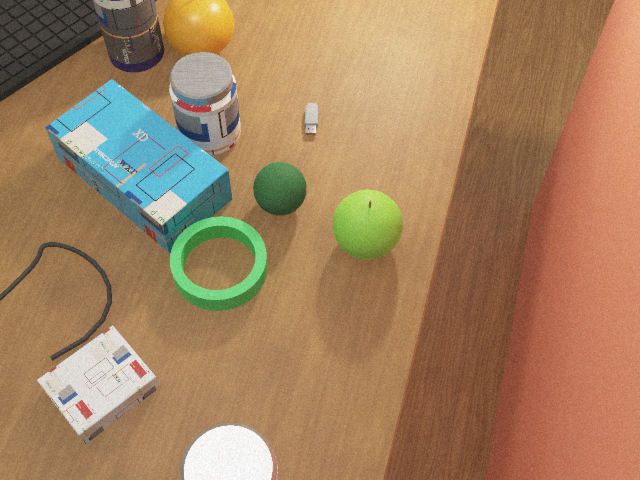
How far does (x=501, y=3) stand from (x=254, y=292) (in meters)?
1.373

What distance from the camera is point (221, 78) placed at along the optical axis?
892 mm

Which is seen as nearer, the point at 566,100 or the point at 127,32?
the point at 127,32

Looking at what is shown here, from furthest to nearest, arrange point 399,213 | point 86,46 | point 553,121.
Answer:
point 553,121
point 86,46
point 399,213

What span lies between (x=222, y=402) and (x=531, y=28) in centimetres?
142.9

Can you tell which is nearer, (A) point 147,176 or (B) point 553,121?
(A) point 147,176

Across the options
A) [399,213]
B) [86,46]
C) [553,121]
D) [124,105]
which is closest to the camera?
[399,213]

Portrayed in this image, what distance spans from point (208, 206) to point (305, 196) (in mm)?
103

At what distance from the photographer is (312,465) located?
782mm

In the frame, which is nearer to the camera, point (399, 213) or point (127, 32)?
point (399, 213)

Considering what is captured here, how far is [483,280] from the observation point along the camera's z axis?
161.1 cm

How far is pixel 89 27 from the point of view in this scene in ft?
3.435

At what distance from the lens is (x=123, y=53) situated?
100.1 cm

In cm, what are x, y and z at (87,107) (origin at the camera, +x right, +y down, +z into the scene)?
(-25.2, -14.3, 92.7)

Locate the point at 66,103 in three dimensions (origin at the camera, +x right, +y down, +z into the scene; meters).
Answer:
(-0.297, -0.160, 1.002)

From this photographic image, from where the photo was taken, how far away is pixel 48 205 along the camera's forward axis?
927 millimetres

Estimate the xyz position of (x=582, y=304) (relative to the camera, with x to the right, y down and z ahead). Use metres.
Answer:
(0.286, 0.070, 0.933)

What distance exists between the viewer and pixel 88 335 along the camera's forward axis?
84.3 centimetres

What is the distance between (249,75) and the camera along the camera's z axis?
1028 millimetres

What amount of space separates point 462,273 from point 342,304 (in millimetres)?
790

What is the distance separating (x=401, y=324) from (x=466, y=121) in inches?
10.85

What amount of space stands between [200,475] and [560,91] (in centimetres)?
138.3

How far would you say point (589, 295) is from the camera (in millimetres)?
906
